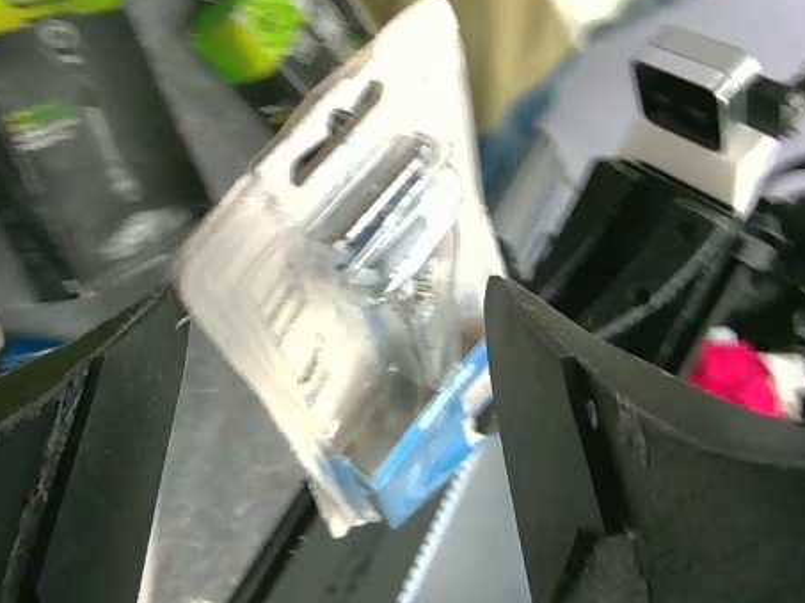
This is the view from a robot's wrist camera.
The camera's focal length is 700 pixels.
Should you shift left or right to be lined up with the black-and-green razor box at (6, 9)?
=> Left.
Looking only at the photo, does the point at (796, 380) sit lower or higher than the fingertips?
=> Lower.
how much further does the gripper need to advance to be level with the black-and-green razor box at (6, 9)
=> 20.5 cm.
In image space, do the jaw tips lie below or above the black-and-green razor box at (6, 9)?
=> Below.
